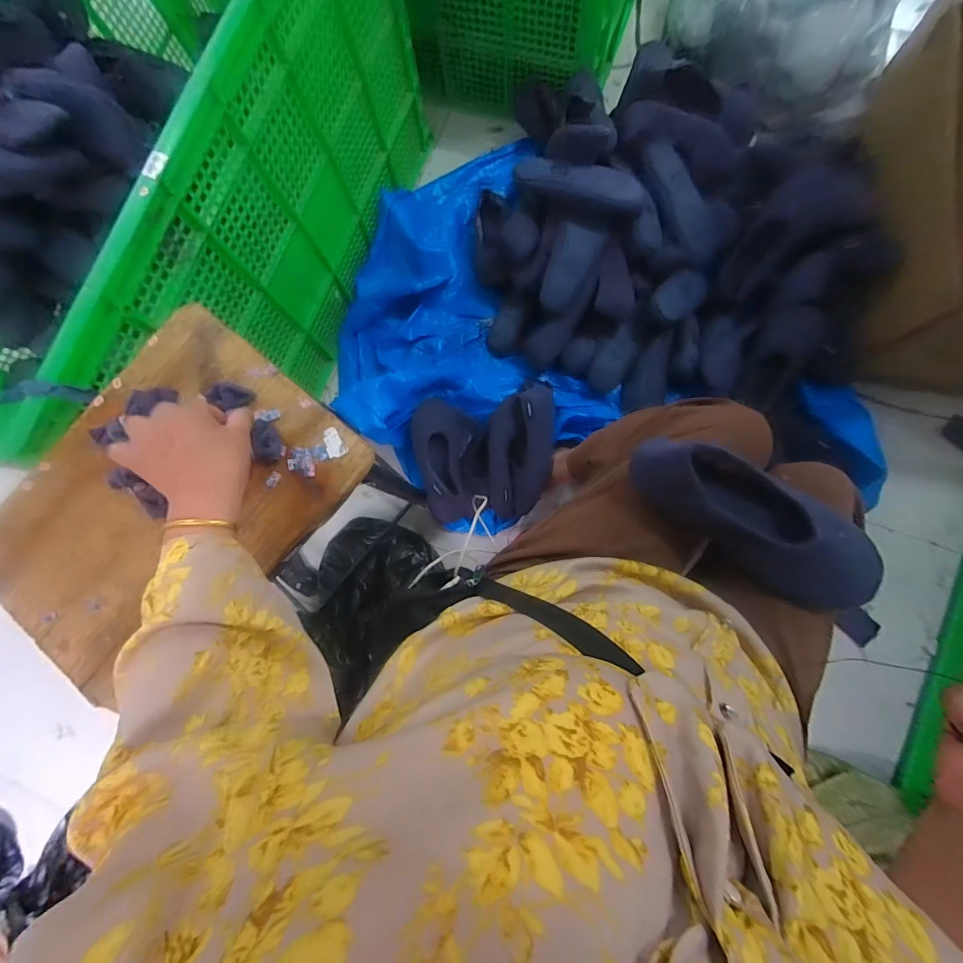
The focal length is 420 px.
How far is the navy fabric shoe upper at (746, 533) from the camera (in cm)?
41.5
